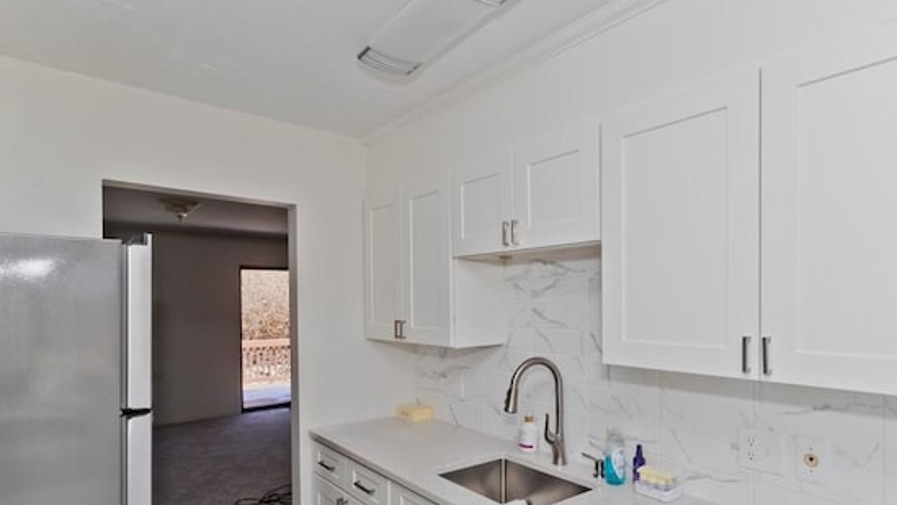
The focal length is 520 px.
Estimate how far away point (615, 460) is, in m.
1.780
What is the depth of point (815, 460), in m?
1.391
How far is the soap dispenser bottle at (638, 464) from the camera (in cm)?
177.5
